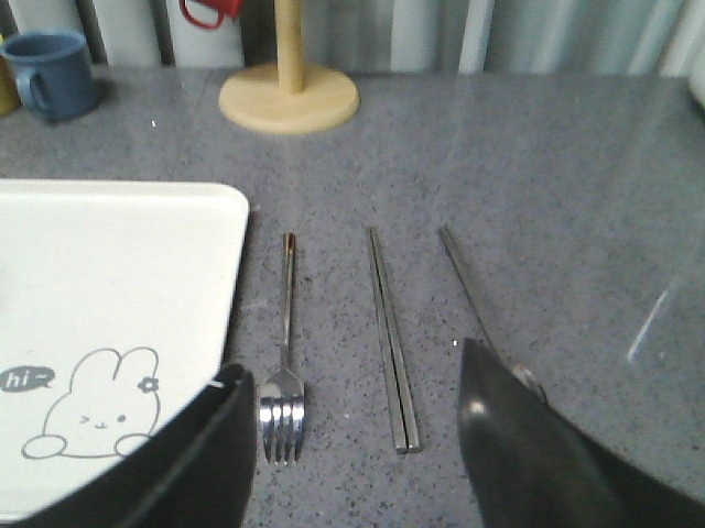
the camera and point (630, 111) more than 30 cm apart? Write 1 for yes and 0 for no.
1
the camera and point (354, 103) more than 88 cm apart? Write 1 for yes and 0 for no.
0
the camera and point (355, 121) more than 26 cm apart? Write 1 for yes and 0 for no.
1
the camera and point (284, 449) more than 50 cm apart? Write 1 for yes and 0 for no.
0
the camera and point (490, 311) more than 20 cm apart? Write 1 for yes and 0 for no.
1
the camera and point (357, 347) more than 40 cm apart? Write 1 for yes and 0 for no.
0
